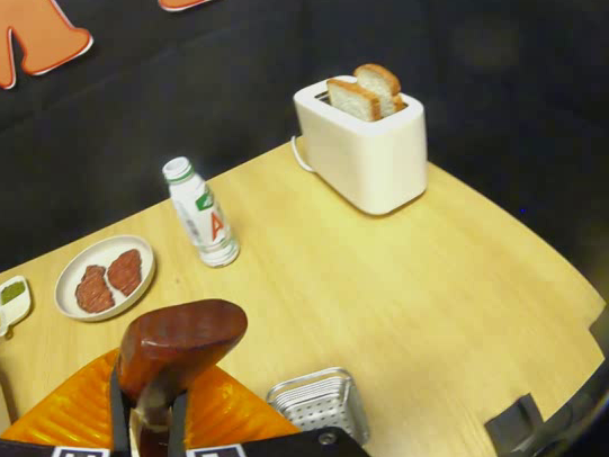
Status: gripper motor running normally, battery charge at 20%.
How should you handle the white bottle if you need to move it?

Grip it gently around the middle and keep it upright so it doesn't tip or get squashed.

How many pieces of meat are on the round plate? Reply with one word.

Two

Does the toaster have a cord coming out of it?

Yes, a white cord comes out of the toaster.

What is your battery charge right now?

It's at 20%.

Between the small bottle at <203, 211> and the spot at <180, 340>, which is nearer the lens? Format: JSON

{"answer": "spot at <180, 340>"}

